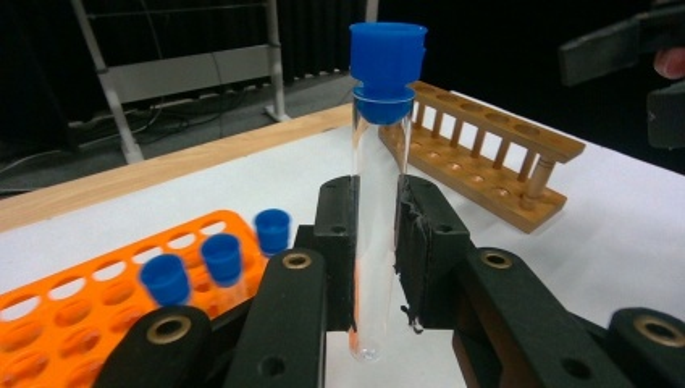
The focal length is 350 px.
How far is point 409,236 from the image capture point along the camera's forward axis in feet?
0.282

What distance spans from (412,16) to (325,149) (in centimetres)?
112.6

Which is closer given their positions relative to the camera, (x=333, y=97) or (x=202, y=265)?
(x=202, y=265)

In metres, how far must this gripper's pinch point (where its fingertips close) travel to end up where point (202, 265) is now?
0.151

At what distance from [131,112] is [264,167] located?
73.47 inches

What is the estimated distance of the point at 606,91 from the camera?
0.876 m

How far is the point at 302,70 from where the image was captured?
2415mm

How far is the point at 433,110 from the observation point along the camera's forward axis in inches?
22.07

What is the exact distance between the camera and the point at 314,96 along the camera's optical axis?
88.28 inches

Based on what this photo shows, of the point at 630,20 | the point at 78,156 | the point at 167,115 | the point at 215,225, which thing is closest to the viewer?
the point at 630,20

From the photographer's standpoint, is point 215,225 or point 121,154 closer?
point 215,225

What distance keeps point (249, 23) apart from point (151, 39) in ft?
1.873

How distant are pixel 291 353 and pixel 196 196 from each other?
34.1 cm

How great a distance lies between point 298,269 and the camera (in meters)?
0.068

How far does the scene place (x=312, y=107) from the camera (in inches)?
82.46

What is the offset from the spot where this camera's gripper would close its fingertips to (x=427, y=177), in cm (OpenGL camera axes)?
(8.8, 2.6, -28.9)

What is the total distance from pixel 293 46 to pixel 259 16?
0.307 metres

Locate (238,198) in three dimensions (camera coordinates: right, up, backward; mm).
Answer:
(-105, -4, -358)

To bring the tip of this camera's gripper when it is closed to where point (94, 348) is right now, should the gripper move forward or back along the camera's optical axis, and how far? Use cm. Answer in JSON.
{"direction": "forward", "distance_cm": 6.3}

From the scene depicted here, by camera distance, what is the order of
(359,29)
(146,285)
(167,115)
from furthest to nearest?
(167,115) > (146,285) > (359,29)

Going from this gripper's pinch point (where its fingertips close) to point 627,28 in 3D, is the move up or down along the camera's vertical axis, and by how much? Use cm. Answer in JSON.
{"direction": "up", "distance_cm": 10.2}

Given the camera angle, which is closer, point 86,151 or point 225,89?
point 86,151

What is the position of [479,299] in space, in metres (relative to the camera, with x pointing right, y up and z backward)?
(0.025, -0.020, -0.064)

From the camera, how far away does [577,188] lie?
0.395 meters

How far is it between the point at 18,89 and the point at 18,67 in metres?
0.102

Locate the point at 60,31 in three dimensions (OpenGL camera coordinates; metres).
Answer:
(-1.280, 0.742, -1.583)

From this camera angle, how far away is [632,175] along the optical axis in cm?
42.4
